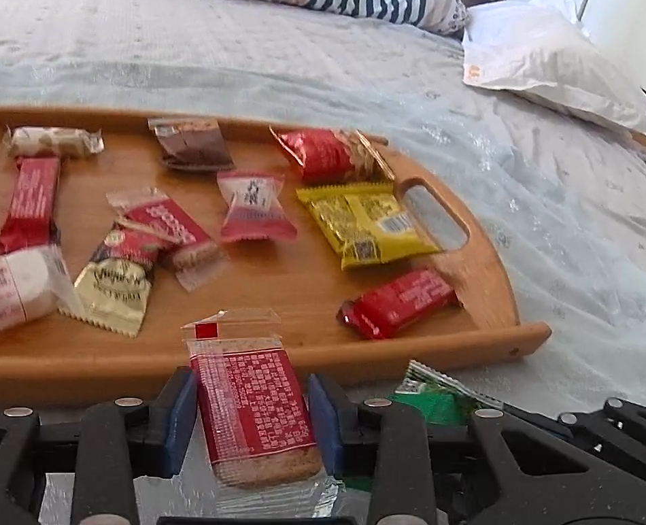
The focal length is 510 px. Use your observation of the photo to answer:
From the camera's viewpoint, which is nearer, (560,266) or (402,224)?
(402,224)

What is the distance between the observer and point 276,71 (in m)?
0.640

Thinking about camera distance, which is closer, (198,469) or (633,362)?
(198,469)

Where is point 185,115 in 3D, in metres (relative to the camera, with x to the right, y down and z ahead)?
(-0.109, -0.119, 0.388)

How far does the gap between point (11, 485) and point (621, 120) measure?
1.217 m

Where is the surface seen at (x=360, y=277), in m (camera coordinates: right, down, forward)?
(0.024, 0.010, 0.320)

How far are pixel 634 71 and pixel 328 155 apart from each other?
1317mm

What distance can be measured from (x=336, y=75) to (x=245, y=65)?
14.6 cm

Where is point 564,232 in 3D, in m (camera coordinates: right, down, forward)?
(0.258, -0.031, 0.497)

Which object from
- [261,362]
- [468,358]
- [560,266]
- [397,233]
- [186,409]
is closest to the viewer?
[186,409]

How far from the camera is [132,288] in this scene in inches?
9.39

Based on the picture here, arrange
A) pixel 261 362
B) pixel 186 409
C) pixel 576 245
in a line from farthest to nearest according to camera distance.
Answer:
pixel 576 245 > pixel 261 362 > pixel 186 409

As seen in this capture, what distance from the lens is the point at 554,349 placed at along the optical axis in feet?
1.081

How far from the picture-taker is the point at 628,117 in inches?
38.05

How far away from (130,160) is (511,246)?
31.7 cm

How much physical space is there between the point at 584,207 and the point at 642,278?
0.143m

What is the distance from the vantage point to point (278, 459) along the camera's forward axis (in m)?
0.127

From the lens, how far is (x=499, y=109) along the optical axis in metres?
0.862

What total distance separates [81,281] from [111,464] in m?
0.184

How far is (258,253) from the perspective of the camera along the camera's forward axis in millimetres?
305

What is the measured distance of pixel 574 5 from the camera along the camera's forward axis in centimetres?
133.8

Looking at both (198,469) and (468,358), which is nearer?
(198,469)

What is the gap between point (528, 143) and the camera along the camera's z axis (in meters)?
0.737
